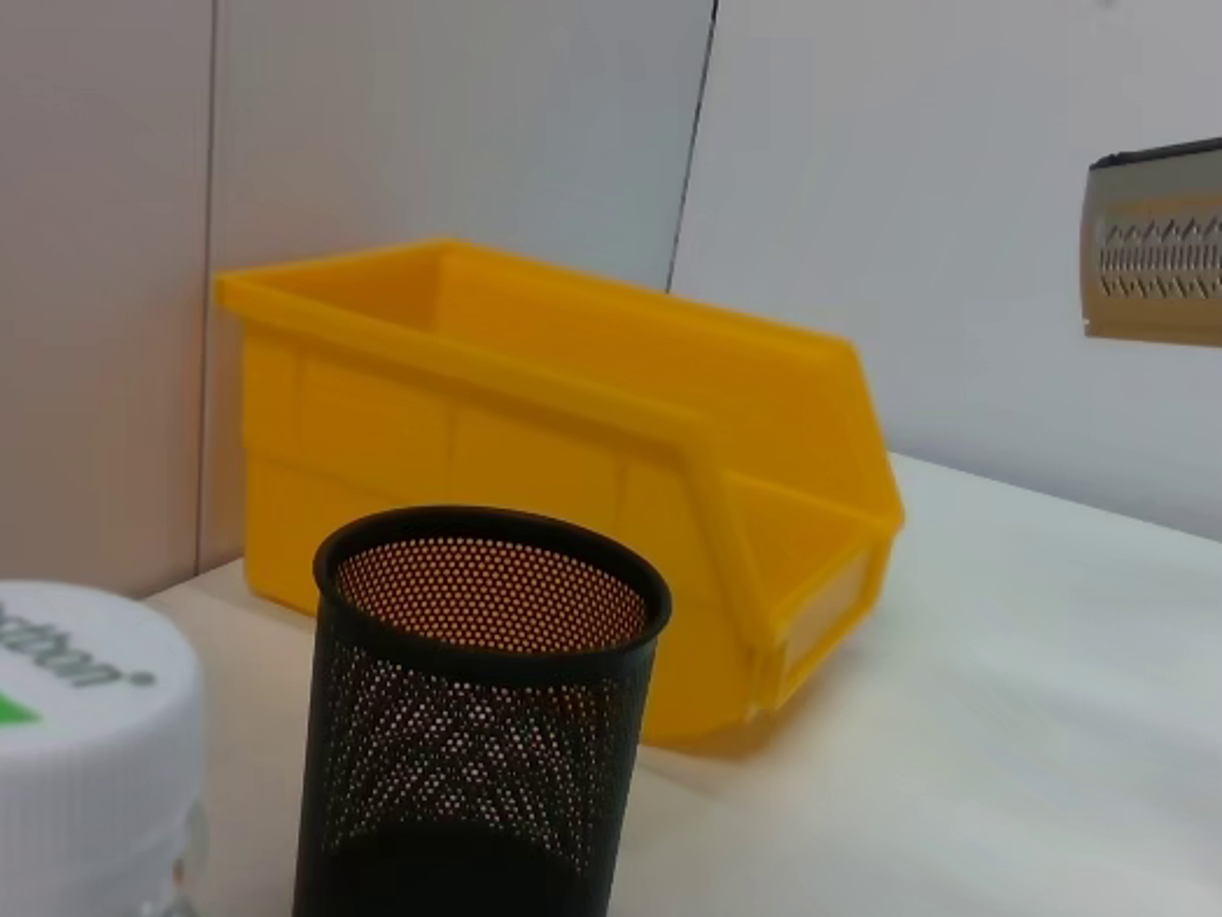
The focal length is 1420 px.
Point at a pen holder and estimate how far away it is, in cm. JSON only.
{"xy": [437, 892], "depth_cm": 31.7}
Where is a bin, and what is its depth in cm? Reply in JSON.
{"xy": [441, 372], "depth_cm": 44.3}
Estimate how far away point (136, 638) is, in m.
0.121
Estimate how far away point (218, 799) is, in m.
0.404
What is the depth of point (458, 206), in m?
0.624
